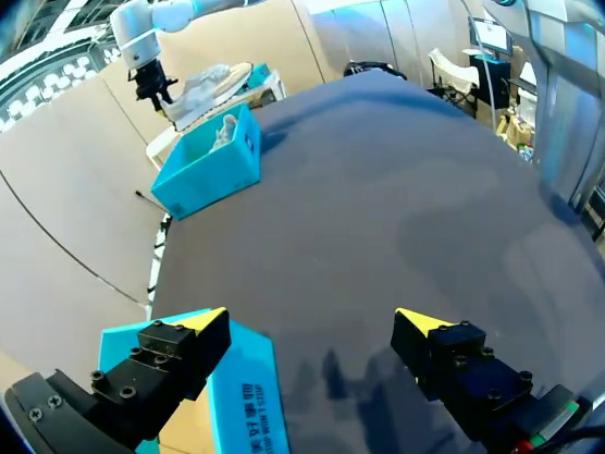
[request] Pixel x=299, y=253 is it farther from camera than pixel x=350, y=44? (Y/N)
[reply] N
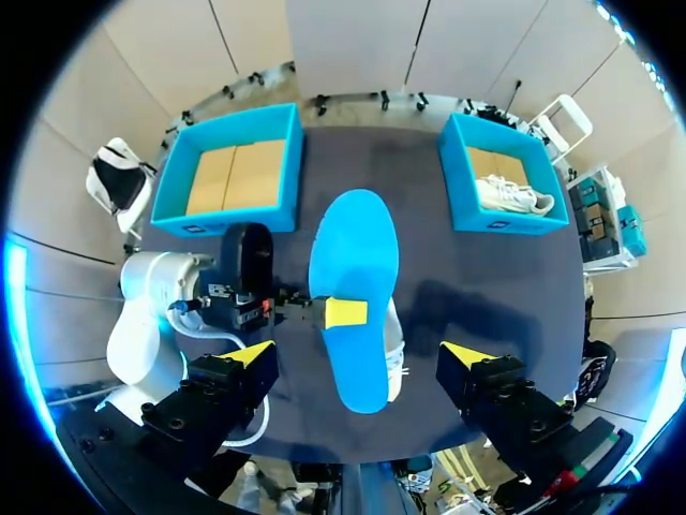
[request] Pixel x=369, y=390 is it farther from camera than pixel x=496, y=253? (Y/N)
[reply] N
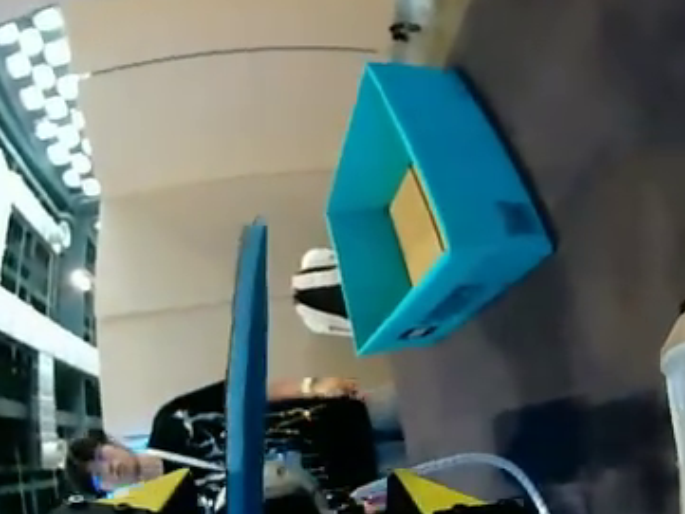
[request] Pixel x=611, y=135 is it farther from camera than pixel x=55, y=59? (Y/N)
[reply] N
